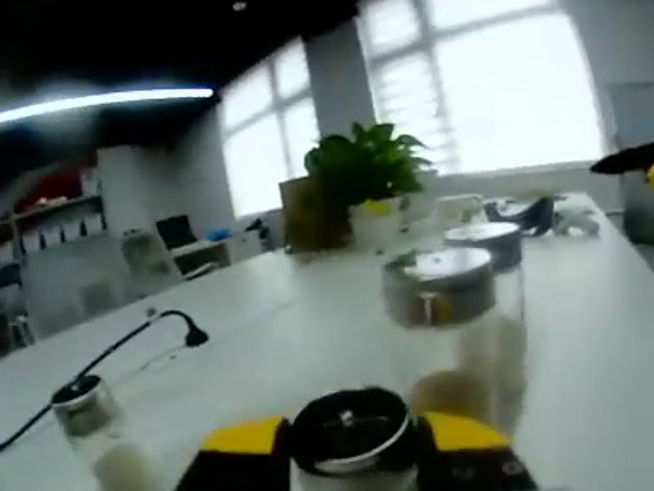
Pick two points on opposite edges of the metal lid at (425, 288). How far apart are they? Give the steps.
Physical size ≈ 5.1 cm
Opposite edges: (384, 292), (493, 283)
Size in the image = √((493 − 384)² + (292 − 283)²) = 109 px
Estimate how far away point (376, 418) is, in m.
0.109
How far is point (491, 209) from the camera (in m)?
0.745
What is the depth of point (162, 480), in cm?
18.1
